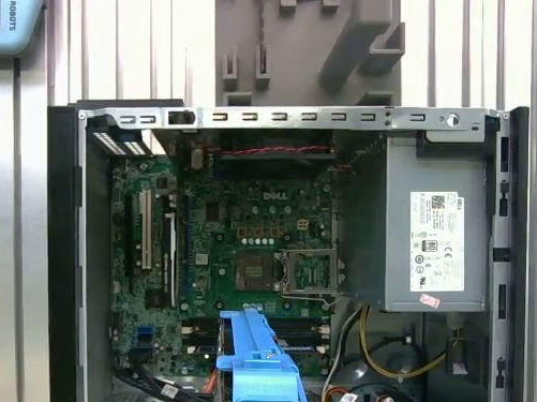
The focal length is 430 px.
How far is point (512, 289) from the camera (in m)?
0.32
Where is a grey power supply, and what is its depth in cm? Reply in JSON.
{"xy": [427, 229], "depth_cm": 33.0}
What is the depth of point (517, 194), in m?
0.32
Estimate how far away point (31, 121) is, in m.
0.49
